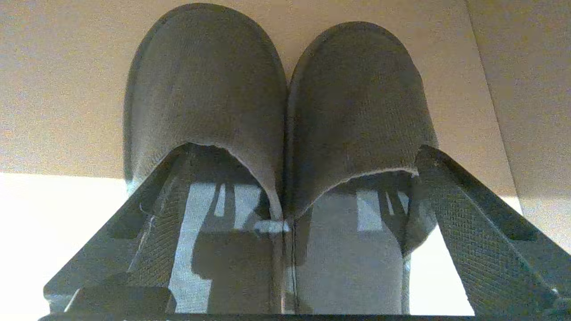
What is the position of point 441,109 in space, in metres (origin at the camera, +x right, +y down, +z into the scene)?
(0.135, -0.045, 0.247)

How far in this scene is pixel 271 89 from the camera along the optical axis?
0.618 feet

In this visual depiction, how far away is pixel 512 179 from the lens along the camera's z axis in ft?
0.79

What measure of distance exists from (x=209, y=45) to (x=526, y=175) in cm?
26.3

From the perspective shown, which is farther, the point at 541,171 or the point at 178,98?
the point at 541,171

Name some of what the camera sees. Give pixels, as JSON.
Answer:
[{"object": "slippers", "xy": [205, 88]}, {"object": "shoe shelf", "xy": [58, 88]}]

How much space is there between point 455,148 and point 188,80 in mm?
213

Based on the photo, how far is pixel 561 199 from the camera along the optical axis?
208mm

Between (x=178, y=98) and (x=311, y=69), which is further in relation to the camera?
(x=311, y=69)

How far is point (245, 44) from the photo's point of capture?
0.17 metres

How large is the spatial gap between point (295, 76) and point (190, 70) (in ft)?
0.28

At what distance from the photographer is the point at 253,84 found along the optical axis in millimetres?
172

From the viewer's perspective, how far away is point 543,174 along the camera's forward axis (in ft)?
0.72

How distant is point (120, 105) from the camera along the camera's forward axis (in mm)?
191

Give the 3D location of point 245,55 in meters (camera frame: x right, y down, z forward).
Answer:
(-0.024, -0.063, 0.169)

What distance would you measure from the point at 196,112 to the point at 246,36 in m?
0.07

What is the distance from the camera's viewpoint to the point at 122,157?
0.592ft
